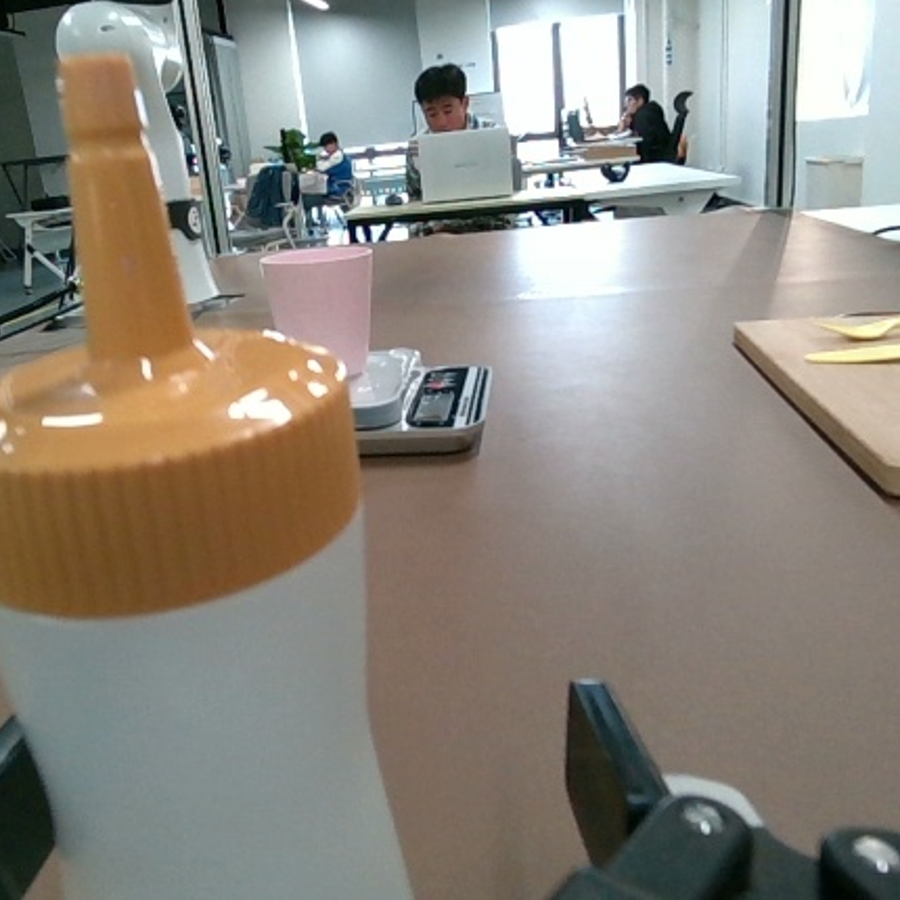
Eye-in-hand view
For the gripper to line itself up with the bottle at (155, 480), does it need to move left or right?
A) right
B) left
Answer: B)
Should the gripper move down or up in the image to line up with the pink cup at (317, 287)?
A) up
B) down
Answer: A)
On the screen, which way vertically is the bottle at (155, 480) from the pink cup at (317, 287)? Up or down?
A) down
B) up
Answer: A)
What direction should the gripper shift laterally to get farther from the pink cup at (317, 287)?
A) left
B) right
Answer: B)
